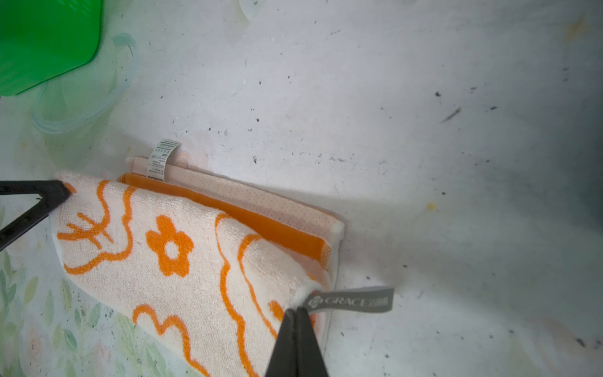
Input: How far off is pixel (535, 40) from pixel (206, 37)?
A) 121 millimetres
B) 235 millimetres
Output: B
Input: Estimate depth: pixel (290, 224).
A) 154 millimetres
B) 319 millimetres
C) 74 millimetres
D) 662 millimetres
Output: A
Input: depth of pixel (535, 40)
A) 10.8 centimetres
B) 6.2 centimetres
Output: A
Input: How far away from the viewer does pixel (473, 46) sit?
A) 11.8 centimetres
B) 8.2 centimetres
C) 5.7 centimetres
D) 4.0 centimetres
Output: A
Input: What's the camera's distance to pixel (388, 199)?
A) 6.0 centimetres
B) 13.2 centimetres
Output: B
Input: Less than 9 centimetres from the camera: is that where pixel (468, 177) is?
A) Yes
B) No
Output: B
